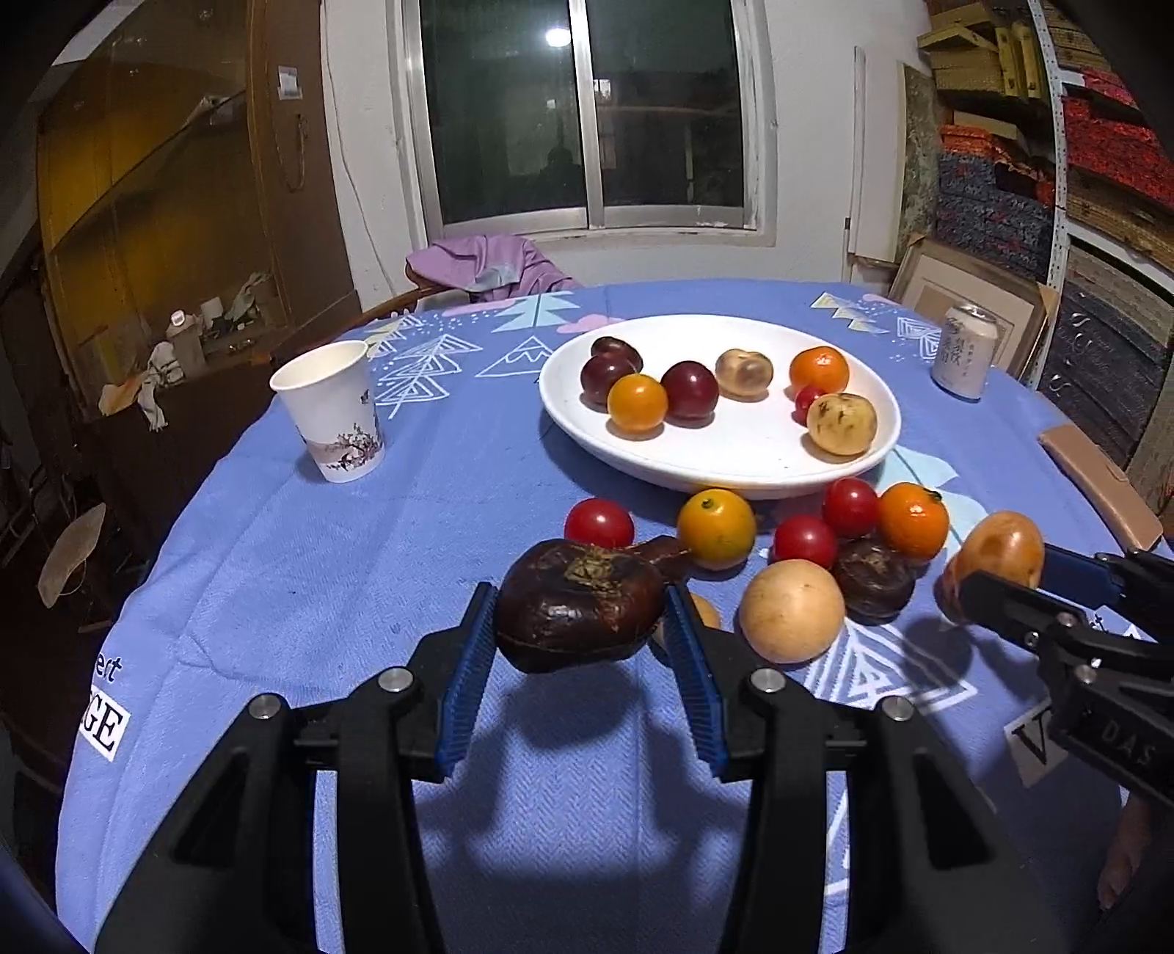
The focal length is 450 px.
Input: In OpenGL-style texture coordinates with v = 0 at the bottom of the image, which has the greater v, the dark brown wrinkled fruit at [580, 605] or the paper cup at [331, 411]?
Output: the paper cup
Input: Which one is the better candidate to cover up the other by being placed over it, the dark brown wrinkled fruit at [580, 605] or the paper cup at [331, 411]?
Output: the paper cup
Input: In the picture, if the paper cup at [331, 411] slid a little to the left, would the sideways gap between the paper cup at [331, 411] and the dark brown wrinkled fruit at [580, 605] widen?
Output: yes
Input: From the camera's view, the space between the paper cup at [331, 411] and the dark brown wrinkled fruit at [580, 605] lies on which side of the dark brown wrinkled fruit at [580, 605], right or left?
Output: left
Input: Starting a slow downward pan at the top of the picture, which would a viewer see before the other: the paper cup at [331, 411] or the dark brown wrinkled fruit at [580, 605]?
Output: the paper cup
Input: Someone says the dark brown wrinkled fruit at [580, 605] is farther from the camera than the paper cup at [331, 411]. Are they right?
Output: no
